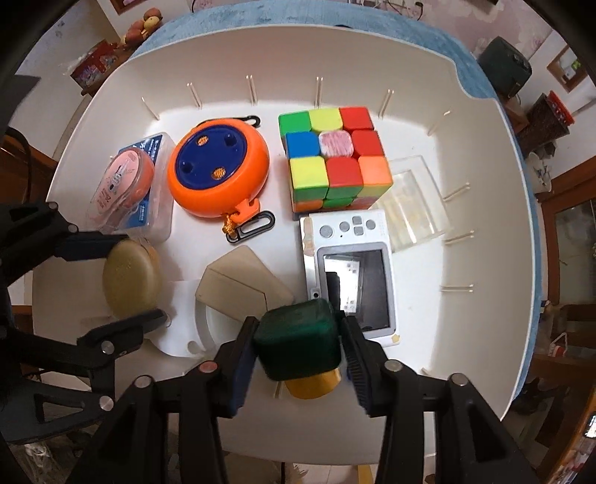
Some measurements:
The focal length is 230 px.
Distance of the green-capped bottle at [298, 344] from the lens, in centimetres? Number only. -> 8.8
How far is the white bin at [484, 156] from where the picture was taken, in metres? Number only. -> 0.108
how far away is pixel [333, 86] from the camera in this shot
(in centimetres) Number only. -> 14.7
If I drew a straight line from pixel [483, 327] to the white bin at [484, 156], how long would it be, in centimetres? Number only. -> 11.4
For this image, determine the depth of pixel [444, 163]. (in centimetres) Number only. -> 16.0
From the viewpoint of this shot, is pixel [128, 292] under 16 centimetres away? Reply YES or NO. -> YES.
